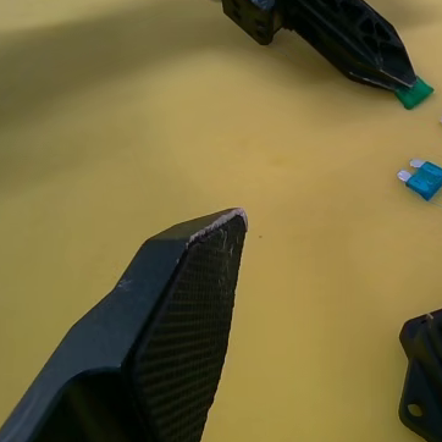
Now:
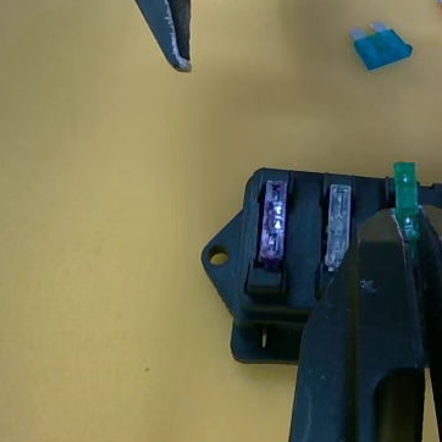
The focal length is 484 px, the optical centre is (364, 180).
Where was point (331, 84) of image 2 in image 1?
[406, 224]
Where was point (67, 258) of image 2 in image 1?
out of view
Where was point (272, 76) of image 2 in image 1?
[358, 236]
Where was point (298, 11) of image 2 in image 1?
[347, 174]
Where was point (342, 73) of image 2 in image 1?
[409, 212]
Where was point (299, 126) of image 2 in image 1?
[402, 269]
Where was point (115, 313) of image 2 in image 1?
out of view
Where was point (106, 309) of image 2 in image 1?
out of view
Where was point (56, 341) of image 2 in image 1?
out of view
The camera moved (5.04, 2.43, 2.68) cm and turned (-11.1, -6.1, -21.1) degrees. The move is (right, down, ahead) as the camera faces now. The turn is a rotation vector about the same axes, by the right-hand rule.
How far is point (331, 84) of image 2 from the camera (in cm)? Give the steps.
Same point in image 1: (406, 224)
Lens distortion: small
Without the rotation = (406, 224) rotated by (11.1, 6.1, 21.1) degrees = (456, 154)
Shift in x = 456 - 331 = 125 px
Pixels from centre = 456 - 364 = 92 px
Depth = (focal length × move right - pixels from centre × move ahead) / shift = (484 × 5.04 - 92 × 2.68) / 125 = (2439.36 - 246.56) / 125 = 2192.8 / 125 = 17.5 cm
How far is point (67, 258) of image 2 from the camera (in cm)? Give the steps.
Same point in image 1: out of view, so can't triangulate
Estimated depth ≈ 13.2 cm
